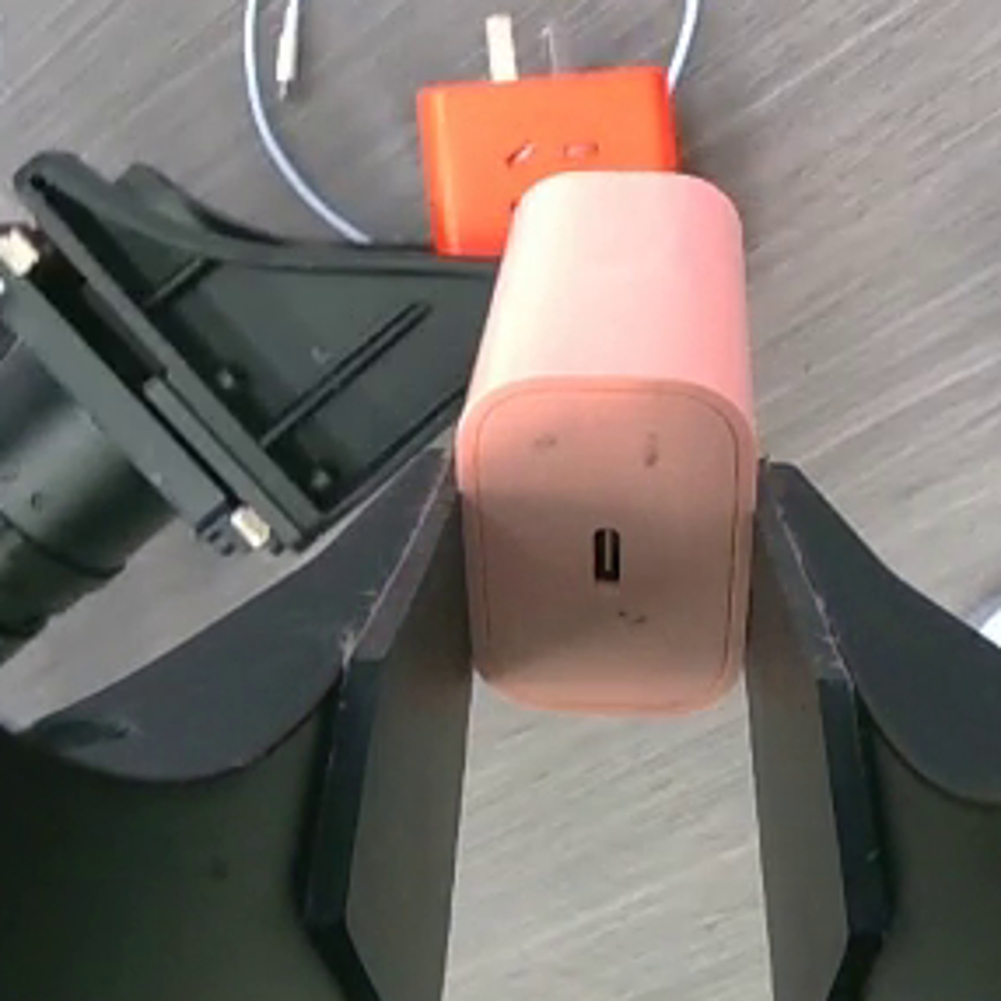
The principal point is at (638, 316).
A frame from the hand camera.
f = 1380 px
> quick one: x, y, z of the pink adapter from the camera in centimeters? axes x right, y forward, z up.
(-0.3, 12.3, -1.1)
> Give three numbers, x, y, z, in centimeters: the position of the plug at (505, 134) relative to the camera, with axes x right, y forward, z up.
(-3.1, 31.9, 4.2)
